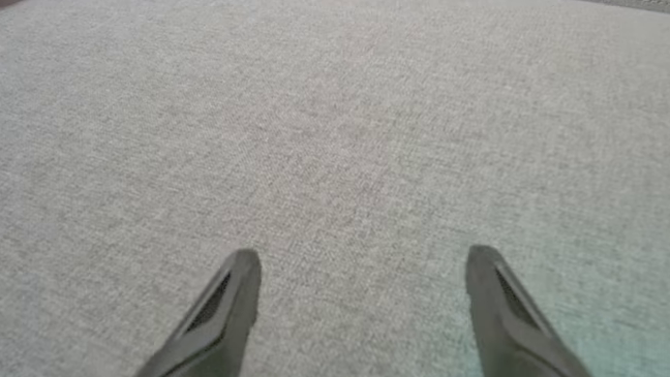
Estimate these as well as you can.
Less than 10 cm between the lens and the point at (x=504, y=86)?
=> No
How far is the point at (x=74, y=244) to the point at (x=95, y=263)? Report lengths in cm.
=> Looks like 1.1 cm.
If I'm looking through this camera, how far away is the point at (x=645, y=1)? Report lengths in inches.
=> 17.0 in from the camera.
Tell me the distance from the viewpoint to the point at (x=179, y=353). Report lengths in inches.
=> 3.1 in or so.
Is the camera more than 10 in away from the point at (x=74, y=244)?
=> No
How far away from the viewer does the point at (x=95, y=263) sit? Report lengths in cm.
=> I'd estimate 13.3 cm.
